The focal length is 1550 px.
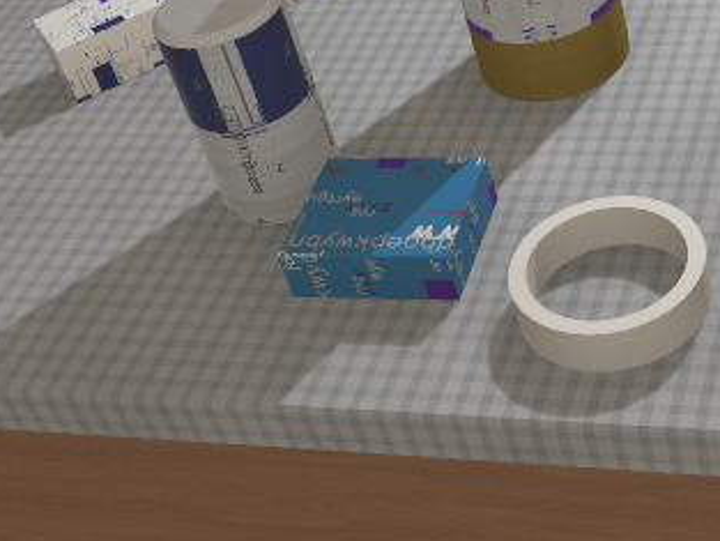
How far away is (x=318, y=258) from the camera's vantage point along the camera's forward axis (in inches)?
29.89

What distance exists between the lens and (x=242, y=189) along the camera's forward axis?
0.815 m

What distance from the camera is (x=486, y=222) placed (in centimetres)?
78.2

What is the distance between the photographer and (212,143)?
2.627 feet

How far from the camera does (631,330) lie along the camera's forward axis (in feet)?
2.201

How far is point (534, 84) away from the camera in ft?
2.766

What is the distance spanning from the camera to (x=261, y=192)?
2.667ft

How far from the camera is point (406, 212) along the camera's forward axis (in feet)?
2.505
